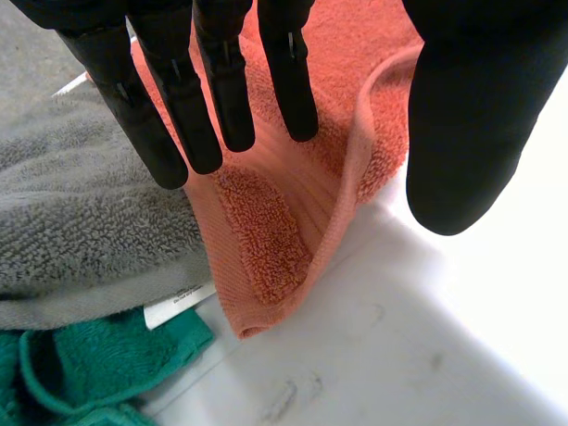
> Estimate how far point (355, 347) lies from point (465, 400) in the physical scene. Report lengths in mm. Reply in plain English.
As the crow flies, point (465, 400) to point (355, 347) is 40 mm.
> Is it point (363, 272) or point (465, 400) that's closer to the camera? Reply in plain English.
Of point (363, 272) and point (465, 400), the lower depth value goes to point (465, 400).
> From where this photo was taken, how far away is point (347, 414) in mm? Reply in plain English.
From where the picture was taken, point (347, 414) is about 129 mm away.
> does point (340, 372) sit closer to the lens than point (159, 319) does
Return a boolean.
True
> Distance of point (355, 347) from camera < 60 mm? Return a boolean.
False
